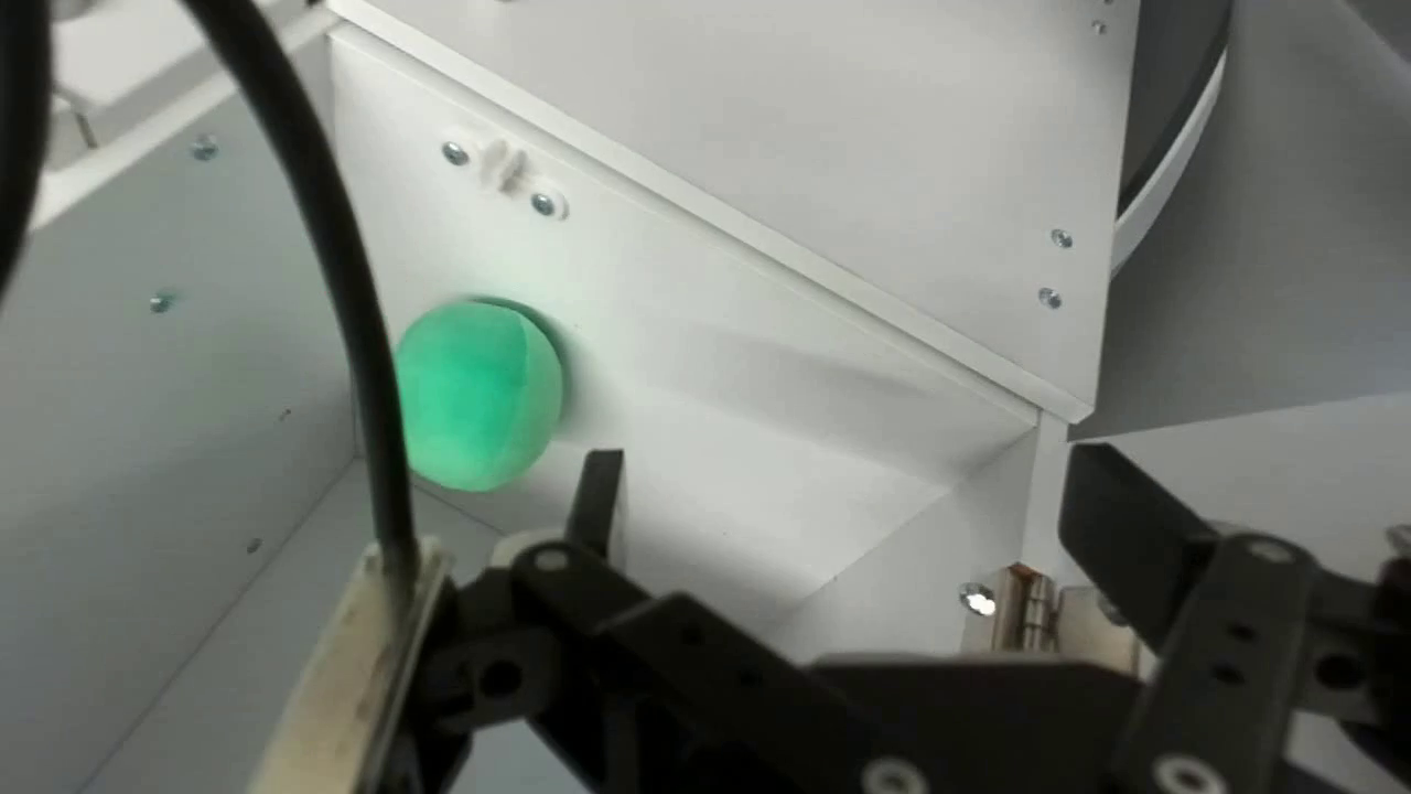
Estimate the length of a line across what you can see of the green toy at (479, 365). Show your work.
True size ≈ 6.6 cm
Opposite edges: (471, 300), (495, 488)
Size in pixels = √((495 - 471)² + (488 - 300)²) = 190 px
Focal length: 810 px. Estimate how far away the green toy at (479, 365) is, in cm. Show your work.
Distance = focal length × true size / size in pixels = 810 × 6.6 / 190 = 28.1 cm
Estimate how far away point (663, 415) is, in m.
0.307
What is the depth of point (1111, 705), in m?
0.087
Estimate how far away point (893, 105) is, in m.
0.281
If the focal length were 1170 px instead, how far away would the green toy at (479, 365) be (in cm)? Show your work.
Distance = focal length × true size / size in pixels = 1170 × 6.6 / 190 = 40.6 cm
